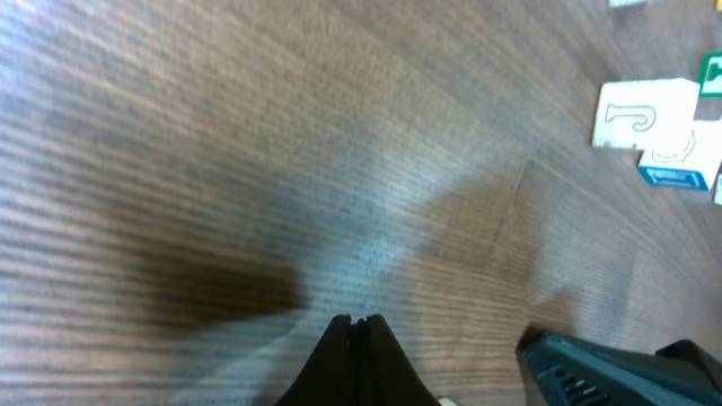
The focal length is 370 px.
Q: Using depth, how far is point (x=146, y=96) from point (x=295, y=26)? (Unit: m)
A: 0.037
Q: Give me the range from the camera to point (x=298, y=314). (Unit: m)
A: 0.102
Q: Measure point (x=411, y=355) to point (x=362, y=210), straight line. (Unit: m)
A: 0.062
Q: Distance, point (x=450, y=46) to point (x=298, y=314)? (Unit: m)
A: 0.094
